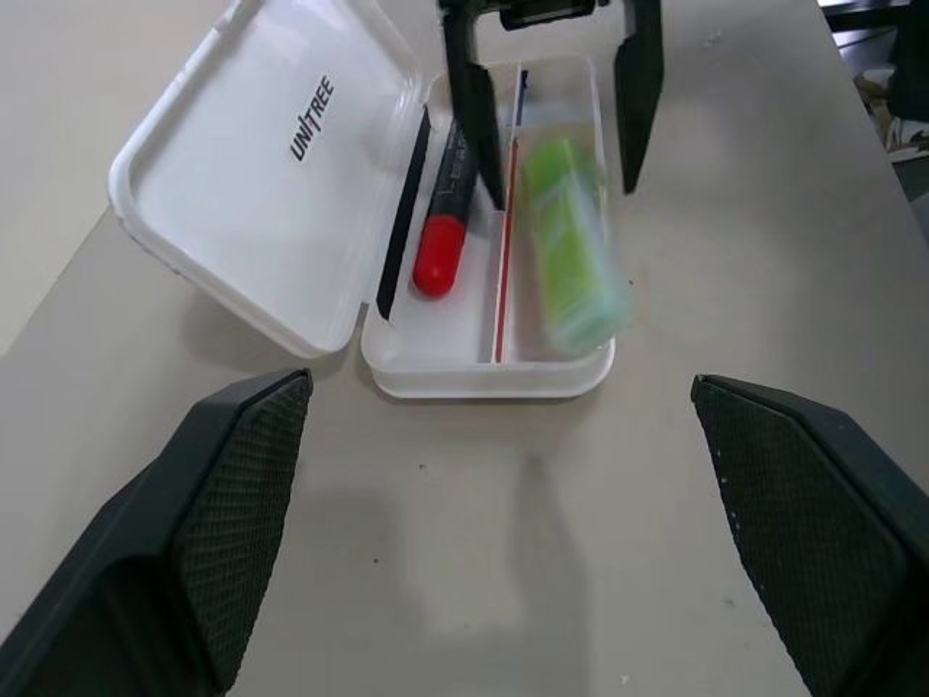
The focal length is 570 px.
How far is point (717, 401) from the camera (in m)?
0.094
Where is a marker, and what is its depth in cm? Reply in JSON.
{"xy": [450, 206], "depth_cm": 23.3}
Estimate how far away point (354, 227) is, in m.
0.235
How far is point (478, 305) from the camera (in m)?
0.217
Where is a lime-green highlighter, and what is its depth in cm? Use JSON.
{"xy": [582, 291], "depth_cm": 18.1}
